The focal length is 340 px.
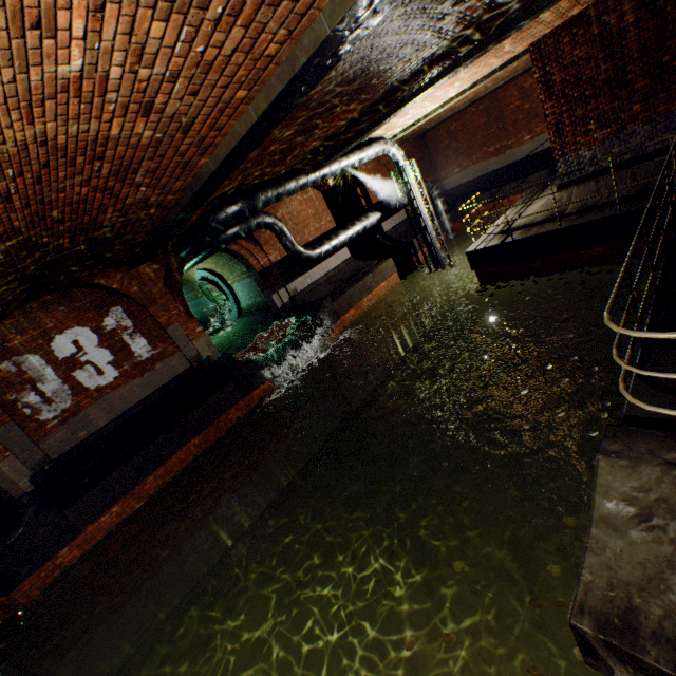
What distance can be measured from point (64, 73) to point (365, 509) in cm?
1132

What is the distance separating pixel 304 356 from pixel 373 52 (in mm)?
9506

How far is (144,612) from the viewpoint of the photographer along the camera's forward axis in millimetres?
9102

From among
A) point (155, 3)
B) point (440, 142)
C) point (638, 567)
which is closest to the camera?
point (155, 3)

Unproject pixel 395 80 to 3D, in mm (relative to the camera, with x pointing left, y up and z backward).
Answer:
(-1082, 4836, -6355)

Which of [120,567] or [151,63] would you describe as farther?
[120,567]

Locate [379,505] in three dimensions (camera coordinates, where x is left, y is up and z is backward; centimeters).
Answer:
(-131, -525, -1060)

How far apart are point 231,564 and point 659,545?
11008 millimetres

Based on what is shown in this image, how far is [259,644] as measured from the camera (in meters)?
8.53

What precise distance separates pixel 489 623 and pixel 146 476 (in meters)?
8.81

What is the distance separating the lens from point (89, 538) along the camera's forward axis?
841cm

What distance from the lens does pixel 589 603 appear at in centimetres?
246

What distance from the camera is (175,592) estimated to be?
378 inches

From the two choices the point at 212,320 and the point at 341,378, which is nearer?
the point at 341,378

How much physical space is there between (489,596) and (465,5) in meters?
10.6

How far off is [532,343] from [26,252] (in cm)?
1323

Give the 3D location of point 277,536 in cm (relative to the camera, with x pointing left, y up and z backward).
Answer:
(193, -631, -1077)

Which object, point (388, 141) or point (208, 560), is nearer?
point (208, 560)

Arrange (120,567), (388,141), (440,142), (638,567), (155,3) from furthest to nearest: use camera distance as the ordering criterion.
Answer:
(440,142) > (388,141) > (120,567) > (638,567) > (155,3)

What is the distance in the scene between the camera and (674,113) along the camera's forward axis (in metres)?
8.16

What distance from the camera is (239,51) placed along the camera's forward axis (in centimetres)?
269

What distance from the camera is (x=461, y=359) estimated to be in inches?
598

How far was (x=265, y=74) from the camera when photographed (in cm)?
308
